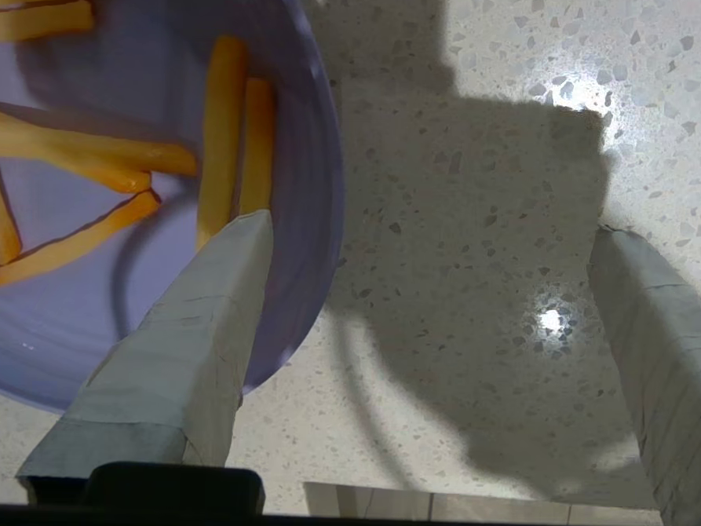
**Identify the one closer to the camera: point x=233, y=181 or point x=306, y=87.**
Point x=306, y=87

**Quick one: depth of point x=669, y=239?**
15.0 centimeters

**What distance is point x=369, y=270 from the camera at?**
17.8 centimeters

**Looking at this photo, what's the depth of point x=518, y=284?**
16.8 centimeters

